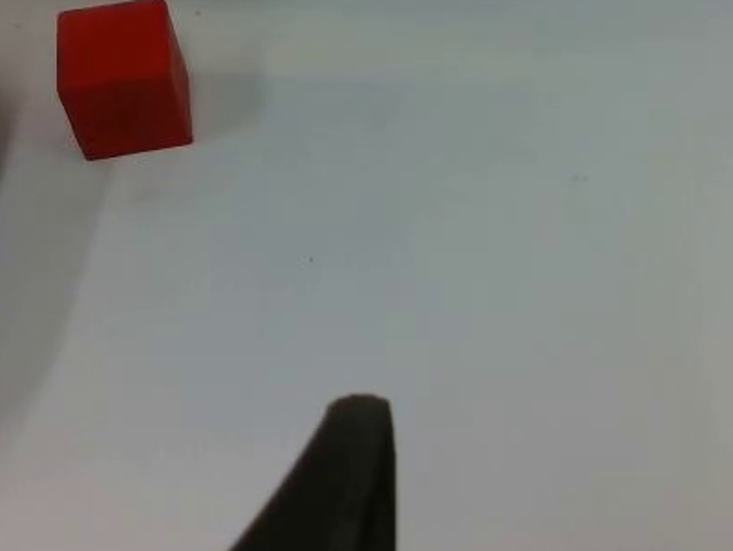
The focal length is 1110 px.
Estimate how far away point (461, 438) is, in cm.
41.0
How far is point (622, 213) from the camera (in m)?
0.48
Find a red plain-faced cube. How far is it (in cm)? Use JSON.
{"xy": [125, 77], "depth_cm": 46.9}
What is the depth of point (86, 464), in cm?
40.9
